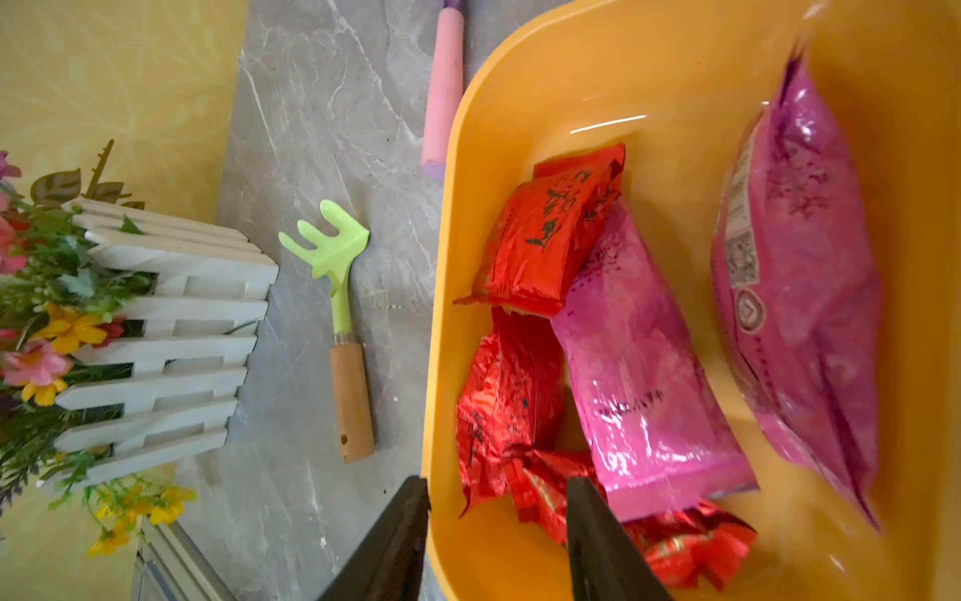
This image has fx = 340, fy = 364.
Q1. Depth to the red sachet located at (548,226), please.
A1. Along the camera's viewing axis, the red sachet located at (548,226) is 5.7 inches out.

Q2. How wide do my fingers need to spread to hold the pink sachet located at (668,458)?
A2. The pink sachet located at (668,458) is approximately 2.0 inches in width.

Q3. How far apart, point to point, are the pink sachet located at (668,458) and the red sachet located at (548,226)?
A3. A straight line from the pink sachet located at (668,458) to the red sachet located at (548,226) would be 3.7 inches long.

